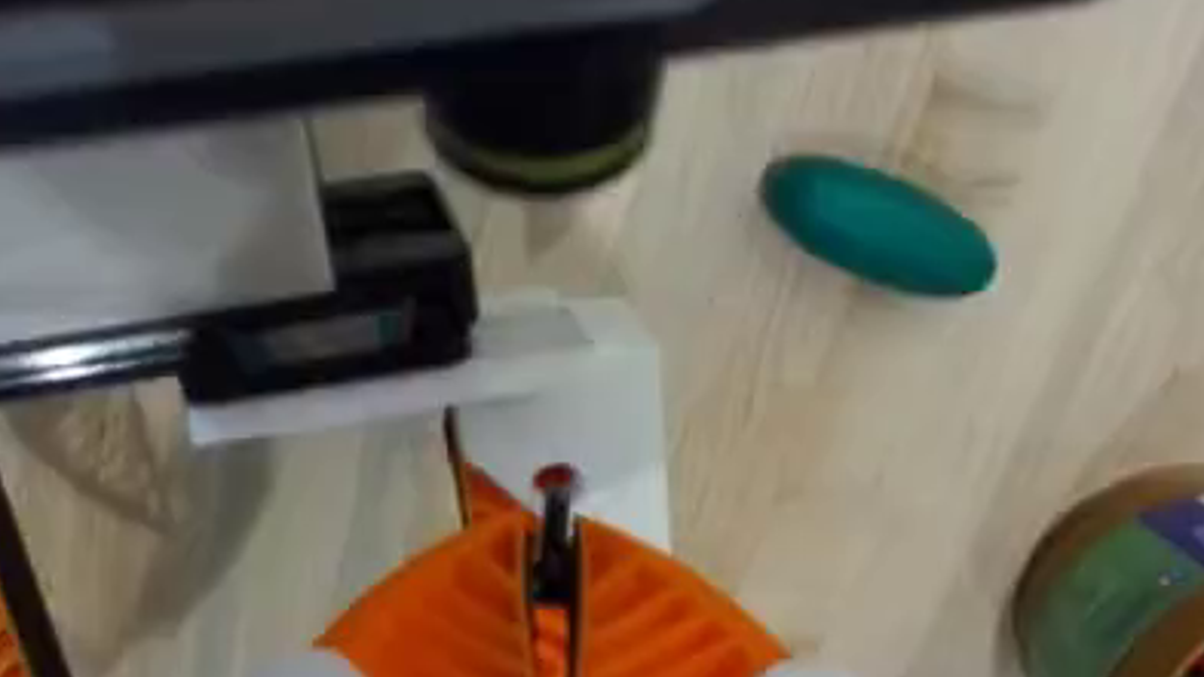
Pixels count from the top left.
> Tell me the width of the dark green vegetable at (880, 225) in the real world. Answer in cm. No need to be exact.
3 centimeters
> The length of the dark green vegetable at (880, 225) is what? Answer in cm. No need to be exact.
9 centimeters
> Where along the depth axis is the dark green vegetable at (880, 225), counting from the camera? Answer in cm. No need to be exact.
37 centimeters
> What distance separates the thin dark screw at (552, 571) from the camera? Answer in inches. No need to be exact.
7 inches
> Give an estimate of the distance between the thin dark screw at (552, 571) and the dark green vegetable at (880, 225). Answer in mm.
239 millimeters
